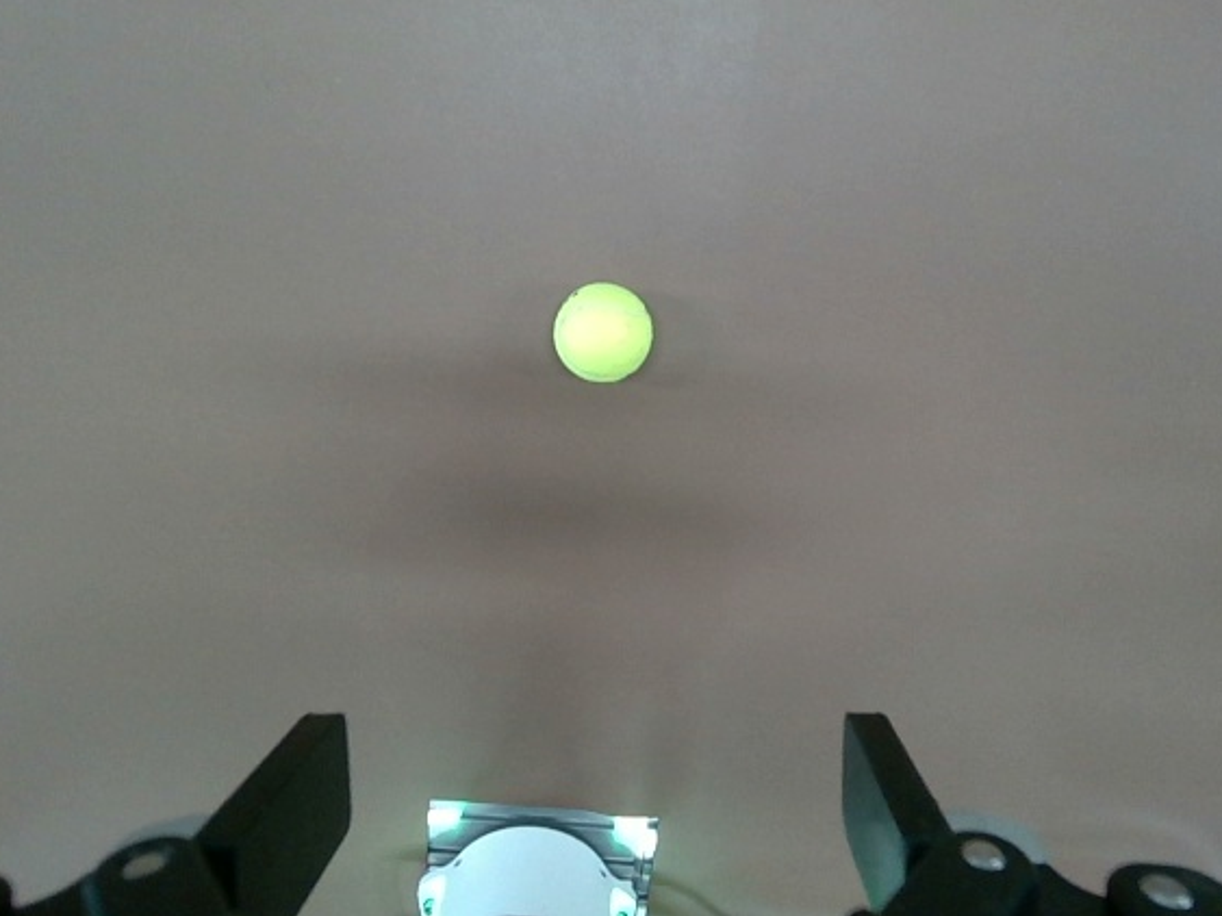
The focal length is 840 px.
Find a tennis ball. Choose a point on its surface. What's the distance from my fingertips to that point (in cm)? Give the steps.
Where the fingertips would meet: pixel (598, 726), depth ≈ 16.4 cm
Tennis ball: pixel (604, 328), depth ≈ 54.4 cm
Forward = object depth − fingertip depth = 54.4 − 16.4 = 38.0 cm
Right of the fingertips ≈ -2.0 cm
Down from the fingertips ≈ -11.4 cm
Straight-line distance = √(forward² + right² + down²) = √(38.0² + (-2.0)² + (-11.4)²) = 39.7 cm
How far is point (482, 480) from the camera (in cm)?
61.7
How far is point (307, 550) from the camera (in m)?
0.63
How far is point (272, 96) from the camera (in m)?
0.54
